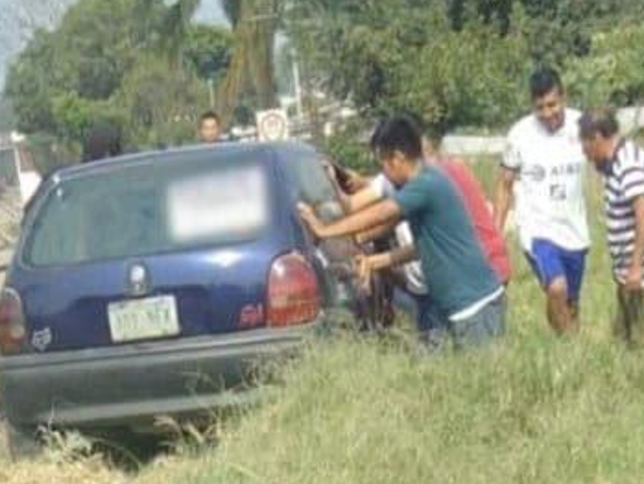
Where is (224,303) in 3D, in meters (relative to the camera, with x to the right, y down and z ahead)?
(-0.45, 0.29, 7.37)

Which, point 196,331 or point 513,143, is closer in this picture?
point 196,331

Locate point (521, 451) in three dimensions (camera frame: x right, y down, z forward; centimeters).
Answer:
(65, 68, 523)

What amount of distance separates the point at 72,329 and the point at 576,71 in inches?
642

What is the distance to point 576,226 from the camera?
8.62 metres

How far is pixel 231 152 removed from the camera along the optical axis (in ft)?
26.3

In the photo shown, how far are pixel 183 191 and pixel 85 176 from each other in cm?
60

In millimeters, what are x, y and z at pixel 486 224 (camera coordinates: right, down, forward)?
(839, -91, 8210)

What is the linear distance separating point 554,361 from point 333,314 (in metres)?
1.63

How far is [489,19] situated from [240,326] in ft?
61.6

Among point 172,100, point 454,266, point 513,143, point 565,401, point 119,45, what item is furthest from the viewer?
point 119,45

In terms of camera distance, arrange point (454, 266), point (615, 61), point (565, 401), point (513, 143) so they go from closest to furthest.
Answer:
point (565, 401), point (454, 266), point (513, 143), point (615, 61)

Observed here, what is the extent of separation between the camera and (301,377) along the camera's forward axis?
6.44 meters

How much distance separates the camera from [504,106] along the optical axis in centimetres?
2274

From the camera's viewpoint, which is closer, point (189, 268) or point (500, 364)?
point (500, 364)

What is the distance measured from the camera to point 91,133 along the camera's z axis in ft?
37.1

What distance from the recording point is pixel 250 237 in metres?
7.53

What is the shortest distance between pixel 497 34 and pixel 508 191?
52.8ft

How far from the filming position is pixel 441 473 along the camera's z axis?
199 inches

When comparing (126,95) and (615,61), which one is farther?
(126,95)

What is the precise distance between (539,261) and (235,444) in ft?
10.6

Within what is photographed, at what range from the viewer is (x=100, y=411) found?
749 cm

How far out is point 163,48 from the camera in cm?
4149
